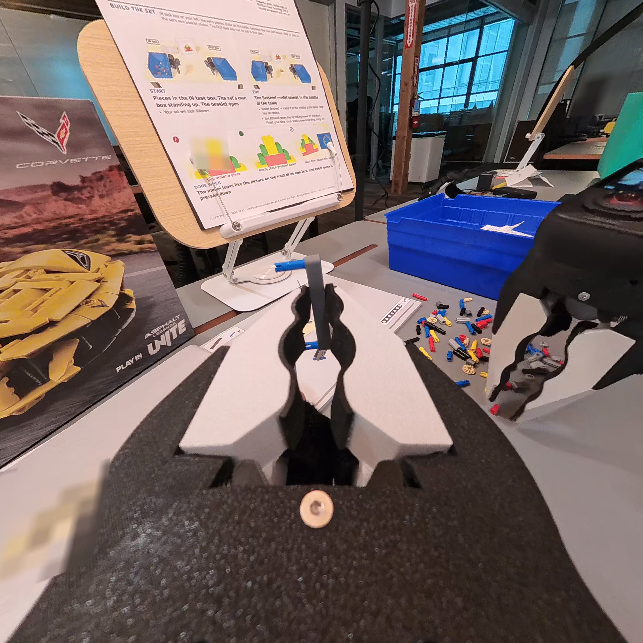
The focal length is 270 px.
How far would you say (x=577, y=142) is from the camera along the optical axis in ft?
9.093

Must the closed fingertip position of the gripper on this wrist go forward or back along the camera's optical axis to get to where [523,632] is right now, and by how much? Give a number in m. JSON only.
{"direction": "back", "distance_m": 0.115}

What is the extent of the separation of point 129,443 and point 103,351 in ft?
0.944

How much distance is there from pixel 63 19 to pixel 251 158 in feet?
14.764

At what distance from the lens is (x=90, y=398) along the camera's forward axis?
0.934 ft

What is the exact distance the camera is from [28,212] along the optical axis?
0.220 meters

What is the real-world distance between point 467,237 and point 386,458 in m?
0.404

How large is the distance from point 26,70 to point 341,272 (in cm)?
436.5

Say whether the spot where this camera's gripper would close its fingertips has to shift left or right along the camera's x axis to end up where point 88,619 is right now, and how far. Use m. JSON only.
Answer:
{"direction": "left", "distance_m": 0.033}

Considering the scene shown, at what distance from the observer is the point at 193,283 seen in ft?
1.731

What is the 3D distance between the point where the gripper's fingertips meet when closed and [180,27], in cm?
40.2

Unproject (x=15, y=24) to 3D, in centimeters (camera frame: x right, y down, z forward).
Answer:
(-289.3, -281.1, 255.4)

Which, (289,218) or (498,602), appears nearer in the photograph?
(498,602)

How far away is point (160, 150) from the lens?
30.5 centimetres

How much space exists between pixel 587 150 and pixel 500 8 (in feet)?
15.235

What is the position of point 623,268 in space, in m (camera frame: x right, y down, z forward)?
(0.125, -0.022, 0.112)

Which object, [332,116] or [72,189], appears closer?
[72,189]

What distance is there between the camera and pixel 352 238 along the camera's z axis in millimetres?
681

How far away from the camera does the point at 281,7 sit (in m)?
0.397

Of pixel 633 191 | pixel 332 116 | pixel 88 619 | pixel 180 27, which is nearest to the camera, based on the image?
pixel 88 619

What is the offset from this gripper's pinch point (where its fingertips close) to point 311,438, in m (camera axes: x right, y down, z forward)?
(-0.009, 0.118, 0.085)

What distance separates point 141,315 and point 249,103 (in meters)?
0.314

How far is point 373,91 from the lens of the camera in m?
4.937

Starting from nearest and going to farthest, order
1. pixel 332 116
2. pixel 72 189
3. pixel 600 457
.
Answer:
1. pixel 600 457
2. pixel 72 189
3. pixel 332 116

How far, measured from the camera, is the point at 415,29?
10.862ft

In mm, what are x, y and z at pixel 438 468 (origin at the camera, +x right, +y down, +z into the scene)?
(26, 33, 60)

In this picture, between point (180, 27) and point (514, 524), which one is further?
point (180, 27)
